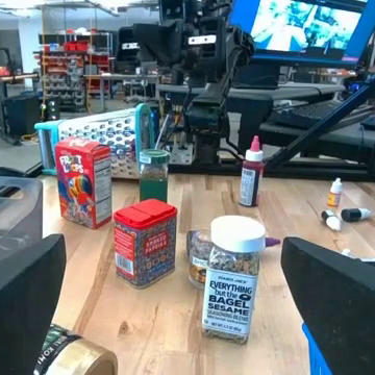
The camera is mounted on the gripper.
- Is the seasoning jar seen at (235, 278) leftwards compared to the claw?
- No
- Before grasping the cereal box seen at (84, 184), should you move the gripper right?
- No
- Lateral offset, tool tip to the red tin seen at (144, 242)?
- 1.2cm to the left.
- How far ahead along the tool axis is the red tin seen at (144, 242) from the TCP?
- Roughly 24.2cm.
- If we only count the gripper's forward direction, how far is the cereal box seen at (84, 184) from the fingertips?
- Close to 39.3cm.
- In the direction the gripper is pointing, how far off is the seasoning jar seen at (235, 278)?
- 16.3cm more.
